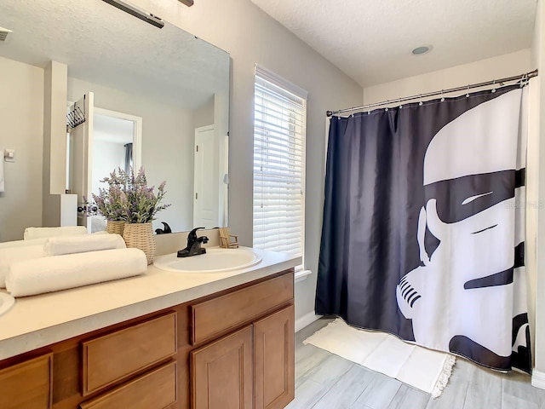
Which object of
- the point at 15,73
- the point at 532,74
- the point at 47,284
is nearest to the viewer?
the point at 47,284

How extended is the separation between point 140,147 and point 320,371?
1.77 m

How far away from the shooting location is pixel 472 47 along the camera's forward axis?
7.89 ft

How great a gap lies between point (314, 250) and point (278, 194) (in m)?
0.72

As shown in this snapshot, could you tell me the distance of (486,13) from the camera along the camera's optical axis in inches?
77.2

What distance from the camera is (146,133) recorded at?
1.44m

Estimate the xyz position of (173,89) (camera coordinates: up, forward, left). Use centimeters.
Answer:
(63, 156, 54)

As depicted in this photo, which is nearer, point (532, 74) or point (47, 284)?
point (47, 284)

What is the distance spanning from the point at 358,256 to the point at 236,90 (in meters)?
1.65

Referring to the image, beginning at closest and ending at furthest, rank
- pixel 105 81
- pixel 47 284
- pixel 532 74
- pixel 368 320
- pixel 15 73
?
pixel 47 284 → pixel 15 73 → pixel 105 81 → pixel 532 74 → pixel 368 320

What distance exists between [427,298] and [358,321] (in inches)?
23.8

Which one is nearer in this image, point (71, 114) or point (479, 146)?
point (71, 114)

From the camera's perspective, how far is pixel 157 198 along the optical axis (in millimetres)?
1343

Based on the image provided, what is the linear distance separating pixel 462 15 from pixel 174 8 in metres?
1.93

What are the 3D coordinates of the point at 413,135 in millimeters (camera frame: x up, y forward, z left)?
(541, 2254, -1111)

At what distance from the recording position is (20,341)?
61cm

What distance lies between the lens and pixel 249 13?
6.22 ft

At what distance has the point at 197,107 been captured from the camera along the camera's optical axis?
1646 mm

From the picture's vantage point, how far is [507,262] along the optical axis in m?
1.87

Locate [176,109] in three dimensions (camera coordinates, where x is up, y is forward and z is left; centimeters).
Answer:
(52, 157, 53)

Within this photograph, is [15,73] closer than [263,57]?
Yes

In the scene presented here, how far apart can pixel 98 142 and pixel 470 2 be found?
7.79 ft

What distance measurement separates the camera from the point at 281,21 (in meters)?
2.10
